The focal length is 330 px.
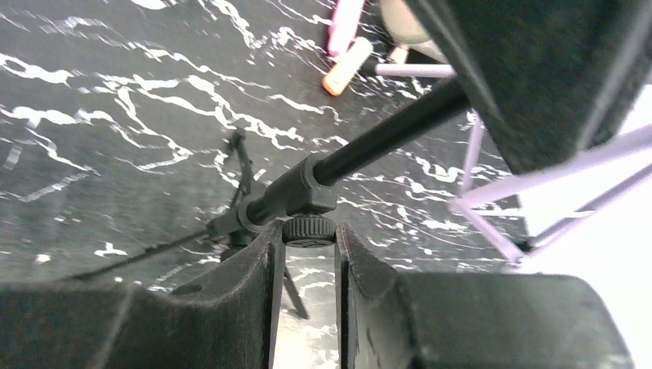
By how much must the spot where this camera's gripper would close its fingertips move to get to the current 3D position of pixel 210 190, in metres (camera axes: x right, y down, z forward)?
(-0.087, -0.016, 0.122)

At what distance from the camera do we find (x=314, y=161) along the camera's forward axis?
0.138 m

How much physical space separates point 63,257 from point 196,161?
4.34 inches

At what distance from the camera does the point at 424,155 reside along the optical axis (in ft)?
1.463

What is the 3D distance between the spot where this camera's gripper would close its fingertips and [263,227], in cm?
4.0

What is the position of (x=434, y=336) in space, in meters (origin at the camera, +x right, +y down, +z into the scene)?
(0.010, 0.014, 0.031)

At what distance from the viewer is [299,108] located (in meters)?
0.354

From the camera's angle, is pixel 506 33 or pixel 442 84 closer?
pixel 506 33

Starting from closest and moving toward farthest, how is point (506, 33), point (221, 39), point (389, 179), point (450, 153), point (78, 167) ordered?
point (506, 33) < point (78, 167) < point (221, 39) < point (389, 179) < point (450, 153)

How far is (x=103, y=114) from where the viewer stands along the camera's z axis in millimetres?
246

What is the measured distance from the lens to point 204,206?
0.866 ft

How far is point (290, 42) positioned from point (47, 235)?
0.294 m

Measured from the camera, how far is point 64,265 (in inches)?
8.04

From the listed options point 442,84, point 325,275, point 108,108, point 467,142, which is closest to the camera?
point 442,84

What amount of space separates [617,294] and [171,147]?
0.589m

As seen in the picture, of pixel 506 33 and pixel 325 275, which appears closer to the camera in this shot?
pixel 506 33

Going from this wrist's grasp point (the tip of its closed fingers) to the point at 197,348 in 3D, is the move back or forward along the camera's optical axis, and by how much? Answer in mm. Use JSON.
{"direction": "back", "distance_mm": 96}

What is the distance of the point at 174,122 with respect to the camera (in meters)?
0.274

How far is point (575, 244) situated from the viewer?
0.503m

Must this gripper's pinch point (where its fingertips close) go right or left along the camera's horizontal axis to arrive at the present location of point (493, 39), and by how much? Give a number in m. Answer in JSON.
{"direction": "right", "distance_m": 0.039}

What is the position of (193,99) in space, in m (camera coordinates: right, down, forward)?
(-0.117, -0.077, 0.291)

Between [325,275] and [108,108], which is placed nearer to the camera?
[108,108]

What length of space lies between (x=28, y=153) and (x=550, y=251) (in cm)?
64.3

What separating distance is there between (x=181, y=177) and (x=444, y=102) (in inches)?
8.92

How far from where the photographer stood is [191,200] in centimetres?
26.0

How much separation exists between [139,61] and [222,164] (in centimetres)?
10.9

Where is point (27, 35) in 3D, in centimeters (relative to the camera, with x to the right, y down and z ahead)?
(-21.5, -10.9, 23.7)
